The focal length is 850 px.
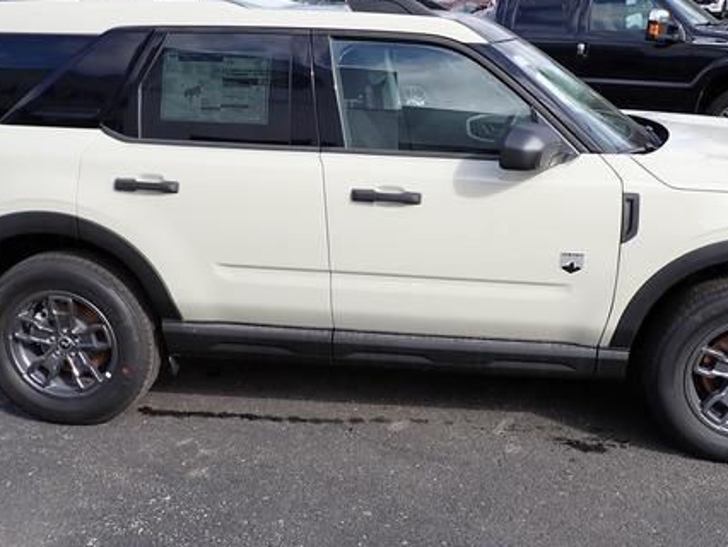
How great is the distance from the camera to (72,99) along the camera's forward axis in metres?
3.71

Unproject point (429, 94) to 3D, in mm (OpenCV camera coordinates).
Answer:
(274, -744, 3497)

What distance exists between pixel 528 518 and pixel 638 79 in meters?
7.09

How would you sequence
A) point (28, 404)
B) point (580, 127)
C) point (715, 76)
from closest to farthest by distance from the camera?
point (580, 127)
point (28, 404)
point (715, 76)

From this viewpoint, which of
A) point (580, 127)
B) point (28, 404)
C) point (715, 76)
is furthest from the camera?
point (715, 76)

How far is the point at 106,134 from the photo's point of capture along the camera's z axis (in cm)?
365

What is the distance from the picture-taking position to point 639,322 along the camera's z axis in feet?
11.0

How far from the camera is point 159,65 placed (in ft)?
11.9

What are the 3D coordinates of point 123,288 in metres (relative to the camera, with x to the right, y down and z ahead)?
(-1.03, 0.06, 3.77)

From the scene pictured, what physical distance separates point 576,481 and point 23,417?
8.17ft

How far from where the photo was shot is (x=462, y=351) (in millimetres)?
3522

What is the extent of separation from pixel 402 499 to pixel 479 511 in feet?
0.98

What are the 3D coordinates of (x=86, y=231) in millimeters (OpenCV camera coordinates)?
(-1167, -181, 3682)

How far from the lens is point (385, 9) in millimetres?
3593

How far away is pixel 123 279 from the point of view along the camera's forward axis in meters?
3.81

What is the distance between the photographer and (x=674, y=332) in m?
3.30

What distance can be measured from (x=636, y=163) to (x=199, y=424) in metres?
2.22

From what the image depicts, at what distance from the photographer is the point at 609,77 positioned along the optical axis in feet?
30.2

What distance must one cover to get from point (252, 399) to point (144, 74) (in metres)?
1.59

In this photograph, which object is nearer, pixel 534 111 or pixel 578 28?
pixel 534 111

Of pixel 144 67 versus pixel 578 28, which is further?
pixel 578 28

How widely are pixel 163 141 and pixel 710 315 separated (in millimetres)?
2329

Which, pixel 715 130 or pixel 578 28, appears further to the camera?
pixel 578 28
